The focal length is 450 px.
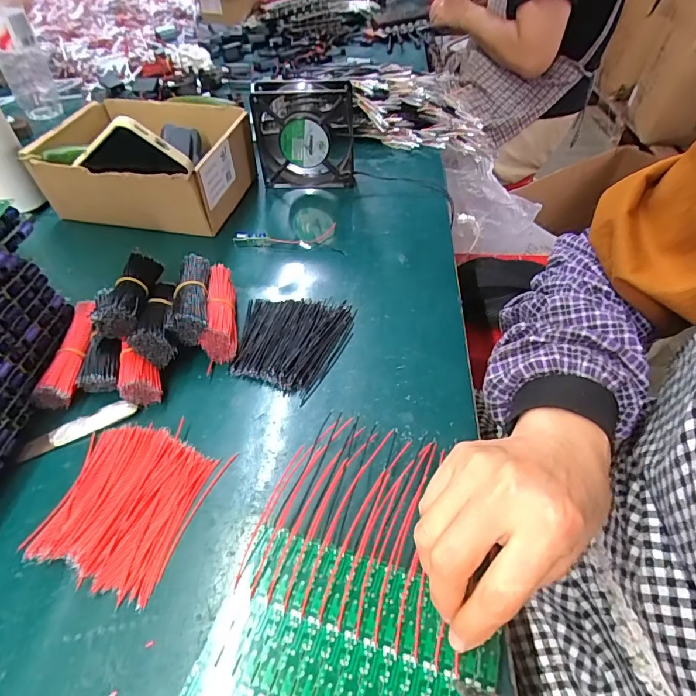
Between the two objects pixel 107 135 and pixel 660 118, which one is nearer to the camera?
pixel 107 135

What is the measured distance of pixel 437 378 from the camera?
0.375 metres

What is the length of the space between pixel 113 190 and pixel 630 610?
23.68 inches

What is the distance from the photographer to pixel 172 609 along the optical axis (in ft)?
0.881

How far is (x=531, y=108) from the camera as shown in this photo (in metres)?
1.001

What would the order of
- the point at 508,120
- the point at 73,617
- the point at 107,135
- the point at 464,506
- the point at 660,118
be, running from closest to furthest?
the point at 464,506 < the point at 73,617 < the point at 107,135 < the point at 508,120 < the point at 660,118

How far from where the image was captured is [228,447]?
13.46 inches

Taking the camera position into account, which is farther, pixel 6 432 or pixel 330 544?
pixel 6 432

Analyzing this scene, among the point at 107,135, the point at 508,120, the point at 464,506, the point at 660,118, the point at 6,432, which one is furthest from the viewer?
the point at 660,118

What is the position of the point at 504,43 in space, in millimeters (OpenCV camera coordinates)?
(322, -626, 924)

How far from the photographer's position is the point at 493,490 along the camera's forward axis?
0.218 meters

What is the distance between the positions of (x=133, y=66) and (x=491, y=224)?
81.9cm

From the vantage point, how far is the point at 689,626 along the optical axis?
24.5 centimetres

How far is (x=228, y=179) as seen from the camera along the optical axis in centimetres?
54.8

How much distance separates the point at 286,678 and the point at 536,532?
5.84 inches

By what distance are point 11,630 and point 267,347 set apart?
250 millimetres

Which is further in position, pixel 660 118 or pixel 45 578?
pixel 660 118

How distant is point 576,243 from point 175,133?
1.620 feet

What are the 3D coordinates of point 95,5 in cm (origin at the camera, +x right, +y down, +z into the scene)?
(-64.7, -87.8, 115.3)

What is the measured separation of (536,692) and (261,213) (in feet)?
1.751

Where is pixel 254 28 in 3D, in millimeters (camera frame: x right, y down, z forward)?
(-229, -780, 1097)

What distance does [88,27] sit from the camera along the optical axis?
1.082m

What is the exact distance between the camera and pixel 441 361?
0.388 m
